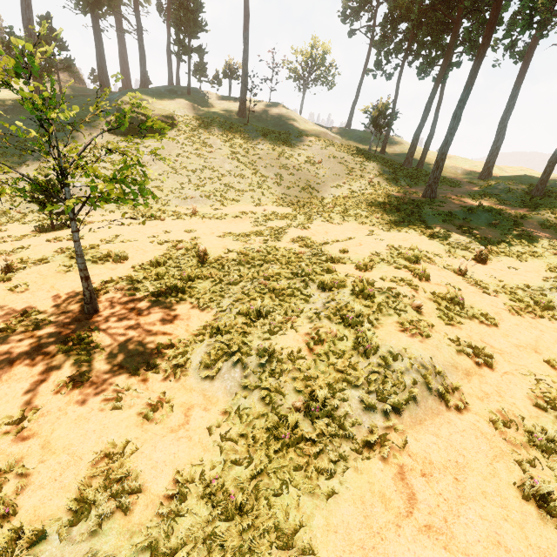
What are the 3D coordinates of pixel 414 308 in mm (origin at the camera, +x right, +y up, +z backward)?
(4096, -903, -8375)

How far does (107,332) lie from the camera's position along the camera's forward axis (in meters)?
8.70

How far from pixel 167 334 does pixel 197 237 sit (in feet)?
27.0

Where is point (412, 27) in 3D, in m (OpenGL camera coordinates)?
(14.04, 26.22, -29.08)

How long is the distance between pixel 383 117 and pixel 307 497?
35565 millimetres

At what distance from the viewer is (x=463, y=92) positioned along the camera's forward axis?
2006cm

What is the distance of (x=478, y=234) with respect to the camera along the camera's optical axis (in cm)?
1566

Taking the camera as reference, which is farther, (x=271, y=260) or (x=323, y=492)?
(x=271, y=260)

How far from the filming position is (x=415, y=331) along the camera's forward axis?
7.16 meters

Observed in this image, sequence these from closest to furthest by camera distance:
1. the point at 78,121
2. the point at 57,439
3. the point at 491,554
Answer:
the point at 491,554 < the point at 57,439 < the point at 78,121

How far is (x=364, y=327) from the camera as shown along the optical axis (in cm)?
760

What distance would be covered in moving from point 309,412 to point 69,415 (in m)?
5.15

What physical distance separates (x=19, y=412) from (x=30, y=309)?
16.6ft

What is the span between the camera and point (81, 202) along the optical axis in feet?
22.5

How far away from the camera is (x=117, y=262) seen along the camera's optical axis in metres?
13.0

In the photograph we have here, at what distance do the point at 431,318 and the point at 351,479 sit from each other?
5.45 meters

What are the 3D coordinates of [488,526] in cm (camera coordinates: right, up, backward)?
(307, -363, -407)

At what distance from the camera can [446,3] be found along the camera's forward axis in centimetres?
2645

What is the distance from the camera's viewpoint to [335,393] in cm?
598

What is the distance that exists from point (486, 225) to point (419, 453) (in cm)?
1772

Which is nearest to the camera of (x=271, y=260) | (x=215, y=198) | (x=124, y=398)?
(x=124, y=398)

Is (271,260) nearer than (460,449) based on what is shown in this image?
No

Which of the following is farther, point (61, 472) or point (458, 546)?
point (61, 472)
